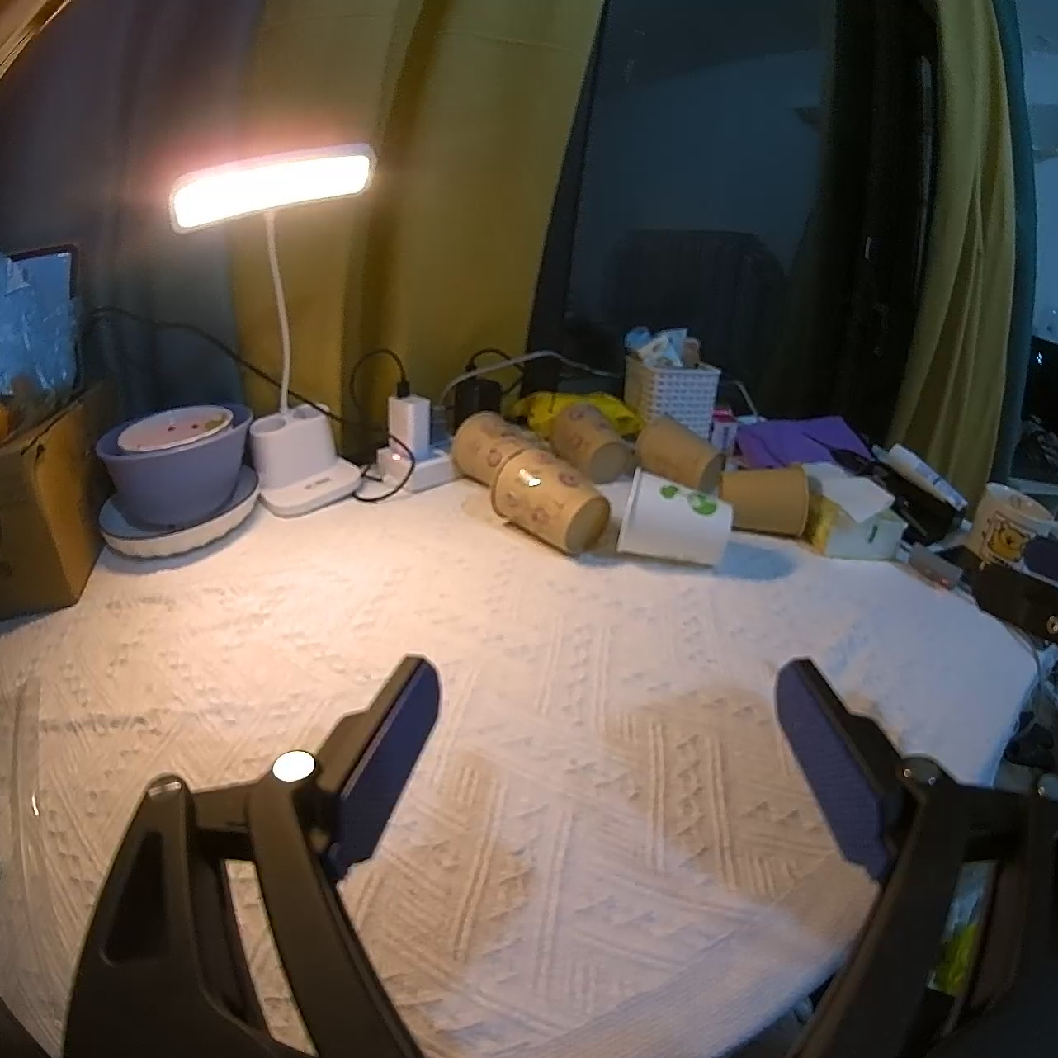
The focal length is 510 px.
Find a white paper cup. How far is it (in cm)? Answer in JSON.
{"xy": [669, 519], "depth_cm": 38.9}
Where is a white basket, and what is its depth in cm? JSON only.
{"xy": [682, 396], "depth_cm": 62.4}
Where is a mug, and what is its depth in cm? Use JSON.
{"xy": [1008, 519], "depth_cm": 41.9}
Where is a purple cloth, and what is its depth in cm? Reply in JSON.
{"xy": [770, 445], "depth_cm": 64.3}
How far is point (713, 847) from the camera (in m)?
0.198
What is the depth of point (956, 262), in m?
0.850
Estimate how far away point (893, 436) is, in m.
1.089
